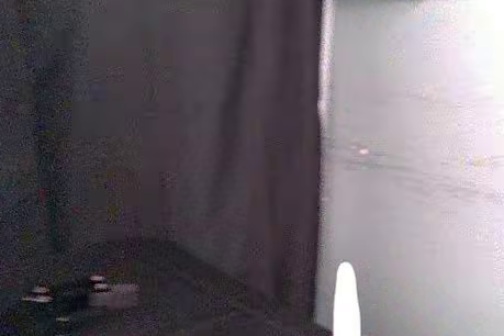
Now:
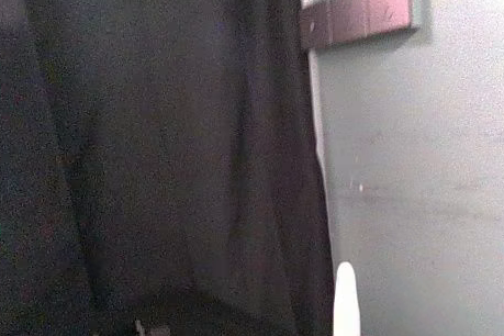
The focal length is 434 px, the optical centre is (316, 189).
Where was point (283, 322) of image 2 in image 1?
[260, 285]
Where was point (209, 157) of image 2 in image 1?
[198, 96]
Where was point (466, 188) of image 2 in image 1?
[482, 165]
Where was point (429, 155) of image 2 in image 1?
[446, 123]
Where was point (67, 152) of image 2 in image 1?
[32, 66]
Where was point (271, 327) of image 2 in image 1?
[250, 293]
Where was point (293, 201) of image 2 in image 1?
[286, 157]
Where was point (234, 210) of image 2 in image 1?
[220, 159]
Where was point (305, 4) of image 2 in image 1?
out of view
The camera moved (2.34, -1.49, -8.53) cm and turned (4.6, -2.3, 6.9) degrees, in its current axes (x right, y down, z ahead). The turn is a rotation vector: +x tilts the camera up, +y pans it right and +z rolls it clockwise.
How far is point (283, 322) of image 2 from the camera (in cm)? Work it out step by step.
In image 1: (260, 285)
Lens distortion: small
With the camera's turn undone = (260, 285) rotated by (-4.6, 2.3, -6.9) degrees = (291, 327)
Shift in x = 291 - 283 = 8 px, too small to triangulate
Estimated depth ≈ 100.0 cm
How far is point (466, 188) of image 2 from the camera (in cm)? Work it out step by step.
In image 1: (482, 165)
Lens distortion: small
With the camera's turn undone = (482, 165) rotated by (-4.6, 2.3, -6.9) degrees = (500, 179)
Shift in x = 500 - 466 = 34 px
Pixels from centre = 500 - 316 = 184 px
Depth = (focal length × move right - pixels from centre × move ahead) / shift = (434 × 2.34 - 184 × (-8.53)) / 34 = (1015.56 - (-1569.52)) / 34 = 2585.08 / 34 = 76.0 cm
